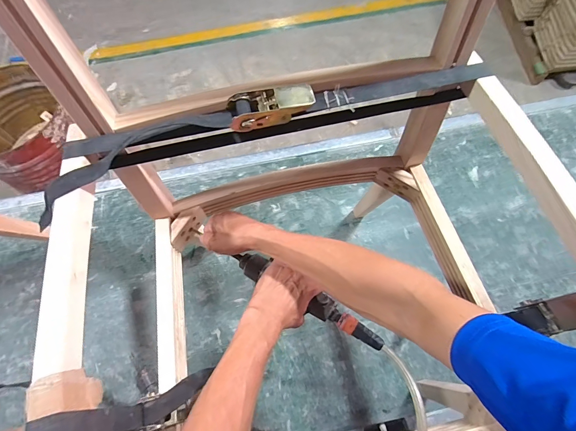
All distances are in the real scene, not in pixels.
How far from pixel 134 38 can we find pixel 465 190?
2.16m

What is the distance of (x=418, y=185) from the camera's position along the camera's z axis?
1.812 feet

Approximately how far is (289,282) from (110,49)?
7.380 ft

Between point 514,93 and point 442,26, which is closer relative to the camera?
point 442,26

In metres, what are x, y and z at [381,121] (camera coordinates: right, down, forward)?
(0.533, -0.536, 1.782)

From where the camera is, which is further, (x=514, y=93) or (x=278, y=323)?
(x=514, y=93)

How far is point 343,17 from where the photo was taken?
2044mm

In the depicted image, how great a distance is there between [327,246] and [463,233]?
713mm

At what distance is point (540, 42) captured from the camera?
1709mm

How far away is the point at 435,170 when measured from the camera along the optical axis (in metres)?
0.99

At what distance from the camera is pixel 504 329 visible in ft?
0.90

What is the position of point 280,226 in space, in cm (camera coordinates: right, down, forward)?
(-2.4, 3.3, 96.0)

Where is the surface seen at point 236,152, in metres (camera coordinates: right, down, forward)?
(-0.305, -0.369, 1.839)

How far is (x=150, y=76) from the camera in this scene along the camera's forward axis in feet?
6.52

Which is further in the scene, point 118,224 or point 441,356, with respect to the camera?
point 118,224

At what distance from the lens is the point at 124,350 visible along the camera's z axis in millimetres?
847

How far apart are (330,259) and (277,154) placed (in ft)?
2.31

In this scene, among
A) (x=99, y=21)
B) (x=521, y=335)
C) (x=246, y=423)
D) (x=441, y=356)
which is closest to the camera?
(x=521, y=335)

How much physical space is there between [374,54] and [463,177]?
1283 millimetres

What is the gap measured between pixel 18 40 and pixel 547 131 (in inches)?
52.23

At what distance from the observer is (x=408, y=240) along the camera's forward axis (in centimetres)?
93.5

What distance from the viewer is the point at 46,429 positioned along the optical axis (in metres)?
0.27

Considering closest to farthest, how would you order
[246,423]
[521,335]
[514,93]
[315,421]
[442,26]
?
[521,335], [246,423], [442,26], [315,421], [514,93]
